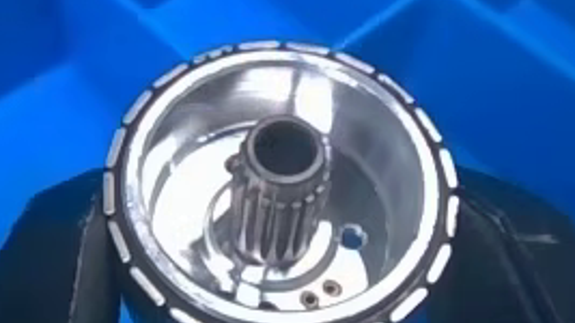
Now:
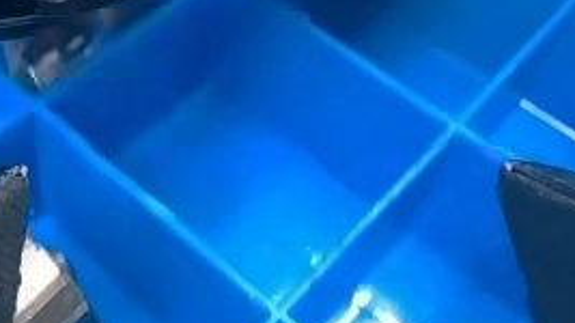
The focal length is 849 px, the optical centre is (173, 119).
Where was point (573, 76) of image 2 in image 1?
out of view
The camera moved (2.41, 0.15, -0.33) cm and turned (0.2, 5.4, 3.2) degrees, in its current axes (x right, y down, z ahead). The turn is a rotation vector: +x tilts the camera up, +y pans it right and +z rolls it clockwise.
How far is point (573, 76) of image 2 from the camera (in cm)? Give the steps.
Match in image 1: out of view, so can't triangulate
Depth ≈ 18.9 cm
